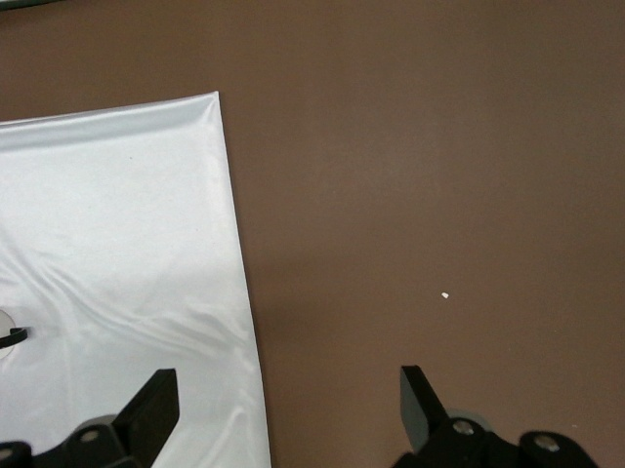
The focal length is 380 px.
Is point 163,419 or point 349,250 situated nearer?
point 163,419

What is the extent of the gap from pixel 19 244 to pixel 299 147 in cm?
45.8

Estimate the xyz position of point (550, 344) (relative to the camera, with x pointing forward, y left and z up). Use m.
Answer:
(0.574, -0.361, -0.168)

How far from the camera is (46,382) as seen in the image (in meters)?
0.595

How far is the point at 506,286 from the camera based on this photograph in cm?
56.9

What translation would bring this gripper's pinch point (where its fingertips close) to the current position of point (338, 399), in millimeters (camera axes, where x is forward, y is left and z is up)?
(425, -48, -197)

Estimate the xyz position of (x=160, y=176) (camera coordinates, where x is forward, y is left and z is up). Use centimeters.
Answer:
(56.8, 23.3, 8.9)

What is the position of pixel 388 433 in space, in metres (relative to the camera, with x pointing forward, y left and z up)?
(0.591, -0.115, -0.312)

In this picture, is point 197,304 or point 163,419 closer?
point 163,419

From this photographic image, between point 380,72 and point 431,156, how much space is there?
0.471 ft

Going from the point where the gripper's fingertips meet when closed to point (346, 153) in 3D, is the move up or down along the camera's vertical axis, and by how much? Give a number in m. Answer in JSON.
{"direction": "up", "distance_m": 0.181}

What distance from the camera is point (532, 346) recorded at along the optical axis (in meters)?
0.575

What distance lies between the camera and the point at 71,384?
1.949ft

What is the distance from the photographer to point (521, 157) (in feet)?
1.817

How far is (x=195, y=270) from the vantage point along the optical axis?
0.578 meters

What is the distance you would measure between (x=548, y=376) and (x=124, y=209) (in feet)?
2.297

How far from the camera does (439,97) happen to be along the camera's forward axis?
0.550m

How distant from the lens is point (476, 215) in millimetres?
562

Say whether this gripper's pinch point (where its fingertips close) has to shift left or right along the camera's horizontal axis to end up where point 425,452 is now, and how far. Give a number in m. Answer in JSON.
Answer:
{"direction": "right", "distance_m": 0.038}

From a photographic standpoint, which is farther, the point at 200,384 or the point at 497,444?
the point at 200,384

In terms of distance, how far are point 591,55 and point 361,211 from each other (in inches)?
15.70

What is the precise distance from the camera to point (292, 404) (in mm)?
591

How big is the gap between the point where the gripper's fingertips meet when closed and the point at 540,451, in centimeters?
9.8

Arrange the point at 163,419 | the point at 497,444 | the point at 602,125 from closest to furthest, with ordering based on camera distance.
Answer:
1. the point at 497,444
2. the point at 163,419
3. the point at 602,125

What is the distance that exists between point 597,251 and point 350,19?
504 mm

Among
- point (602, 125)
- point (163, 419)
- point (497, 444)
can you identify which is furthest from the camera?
point (602, 125)

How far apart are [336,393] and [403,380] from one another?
486 millimetres
